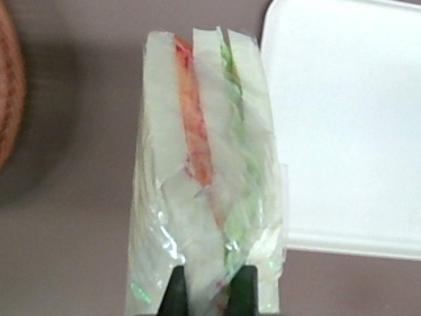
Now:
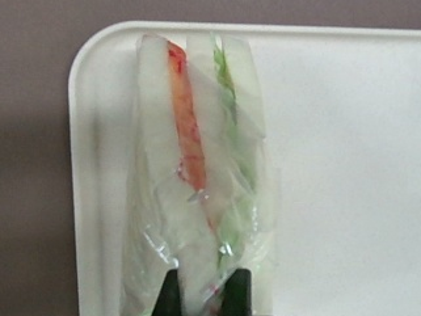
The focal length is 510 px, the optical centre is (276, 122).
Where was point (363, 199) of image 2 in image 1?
[412, 106]
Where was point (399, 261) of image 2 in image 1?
out of view
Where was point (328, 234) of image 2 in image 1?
[388, 123]
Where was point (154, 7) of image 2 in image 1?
out of view
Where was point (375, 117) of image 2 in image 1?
out of view
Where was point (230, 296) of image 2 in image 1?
on the gripper
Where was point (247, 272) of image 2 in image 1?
on the gripper
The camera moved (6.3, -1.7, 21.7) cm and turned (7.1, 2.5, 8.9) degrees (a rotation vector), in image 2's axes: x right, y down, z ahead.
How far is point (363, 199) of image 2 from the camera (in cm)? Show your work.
In image 1: (412, 106)
Lens distortion: small
Without the rotation = (412, 106) rotated by (-7.1, -2.5, -8.9) degrees = (389, 150)
Shift in y = 150 - 199 = -49 px
Pixels from centre = 150 - 122 = 28 px
Depth = (focal length * move down - pixels from centre * move ahead) / shift = (510 * (-1.7) - 28 * 21.7) / (-49) = (-867 - 607.6) / (-49) = -1474.6 / (-49) = 30.1 cm
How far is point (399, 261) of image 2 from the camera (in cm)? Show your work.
In image 1: out of view, so can't triangulate
Depth ~ 31.1 cm
